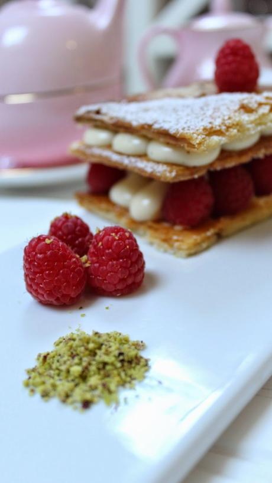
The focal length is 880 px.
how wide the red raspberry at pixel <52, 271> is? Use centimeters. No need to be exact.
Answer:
2 centimetres.
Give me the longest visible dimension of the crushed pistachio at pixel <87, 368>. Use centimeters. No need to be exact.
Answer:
4 centimetres.
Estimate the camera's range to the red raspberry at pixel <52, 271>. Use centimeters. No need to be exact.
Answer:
33 centimetres.
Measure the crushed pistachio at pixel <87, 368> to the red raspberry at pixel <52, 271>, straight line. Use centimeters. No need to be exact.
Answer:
5 centimetres.
